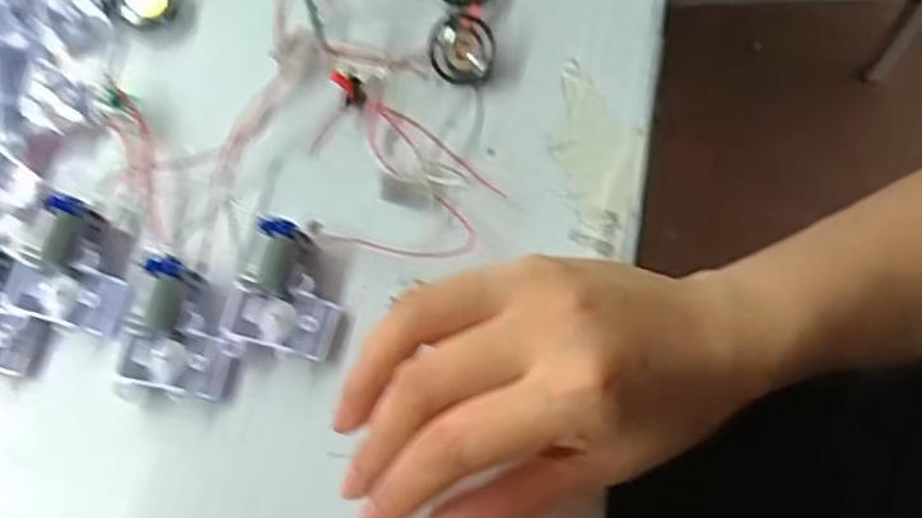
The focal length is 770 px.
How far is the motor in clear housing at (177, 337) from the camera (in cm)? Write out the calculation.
Edge pixels: (170, 253), (171, 398)
Actual size ≈ 5.2 cm
Size in pixels = √((171 - 170)² + (398 - 253)²) = 145 px
Depth = focal length · actual size / size in pixels = 770 · 5.2 / 145 = 27.6 cm
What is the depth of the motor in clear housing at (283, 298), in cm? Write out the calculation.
Edge pixels: (293, 220), (257, 348)
Actual size ≈ 4.8 cm
Size in pixels = √((293 - 257)² + (348 - 220)²) = 133 px
Depth = focal length · actual size / size in pixels = 770 · 4.8 / 133 = 27.8 cm
